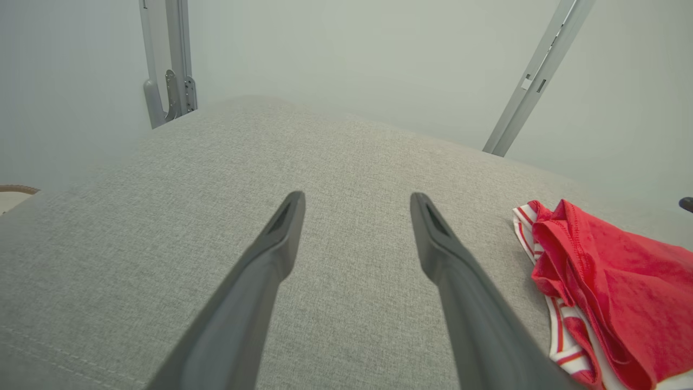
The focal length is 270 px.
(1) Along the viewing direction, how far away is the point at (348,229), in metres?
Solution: Approximately 0.24 metres
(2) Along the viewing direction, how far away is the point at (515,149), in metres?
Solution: Approximately 0.78 metres
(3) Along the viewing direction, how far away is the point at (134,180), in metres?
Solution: Approximately 0.25 metres
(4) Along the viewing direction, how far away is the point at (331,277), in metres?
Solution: Approximately 0.21 metres
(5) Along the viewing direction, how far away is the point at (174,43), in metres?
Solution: Approximately 0.78 metres
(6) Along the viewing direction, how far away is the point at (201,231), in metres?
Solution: Approximately 0.21 metres
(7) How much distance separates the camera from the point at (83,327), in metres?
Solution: Approximately 0.16 metres
